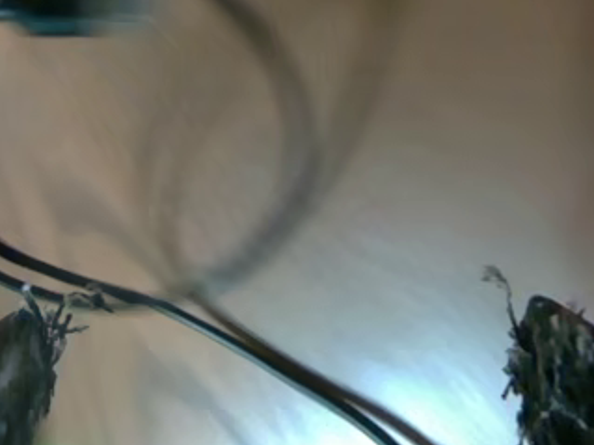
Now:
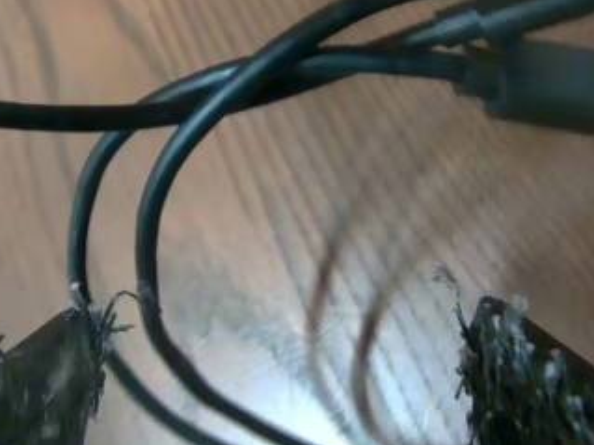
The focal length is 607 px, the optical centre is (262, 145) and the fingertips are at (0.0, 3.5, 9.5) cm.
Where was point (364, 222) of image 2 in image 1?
[168, 119]
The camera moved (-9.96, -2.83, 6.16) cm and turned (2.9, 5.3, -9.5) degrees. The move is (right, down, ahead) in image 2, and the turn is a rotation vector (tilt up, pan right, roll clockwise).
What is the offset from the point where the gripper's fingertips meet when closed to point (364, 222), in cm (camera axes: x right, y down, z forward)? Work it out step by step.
Match in image 1: (168, 119)
Lens distortion: small
Without the rotation = (168, 119) rotated by (-2.9, -5.3, 9.5) degrees = (113, 129)
Shift in x = 113 - 364 = -251 px
Pixels from centre = 113 - 262 = -149 px
Depth = (focal length × move right - pixels from centre × move ahead) / shift = (607 × (-9.96) - (-149) × 6.16) / (-251) = (-6045.72 - (-917.84)) / (-251) = -5127.88 / (-251) = 20.4 cm
Right of the camera = (x - centre x) × depth / focal length = (364 - 262) × 20.4 / 607 = 3.4 cm
Down from the camera = (y - centre y) × depth / focal length = (222 - 145) × 20.4 / 607 = 2.6 cm
Offset = (right, down, depth) - fingertips = (3.4, 2.6, 20.4) - (0.0, 3.5, 9.5) = (3.4, -0.9, 10.9) cm
Between the fingers? no
